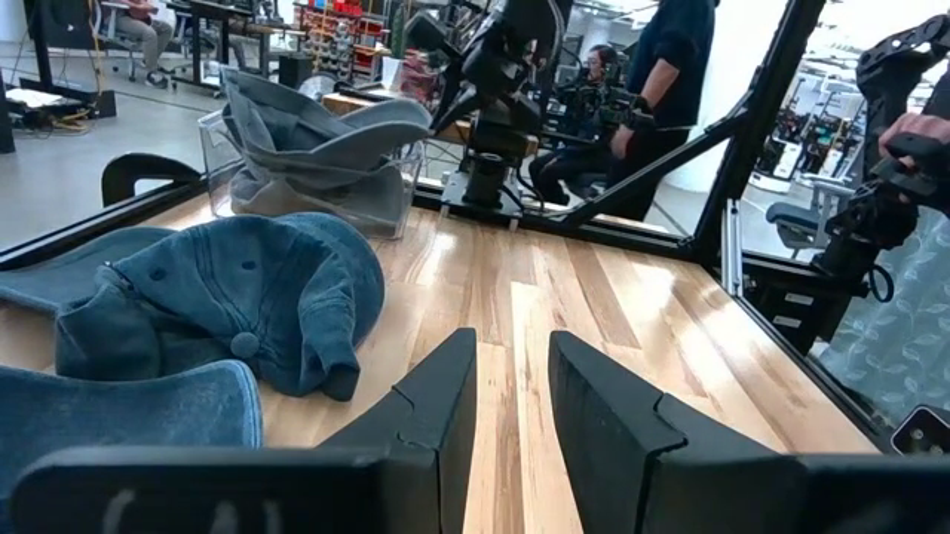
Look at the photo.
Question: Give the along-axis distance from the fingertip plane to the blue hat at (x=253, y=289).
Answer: 0.226 m

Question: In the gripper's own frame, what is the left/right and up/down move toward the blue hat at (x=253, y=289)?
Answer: left 0.175 m, down 0.076 m

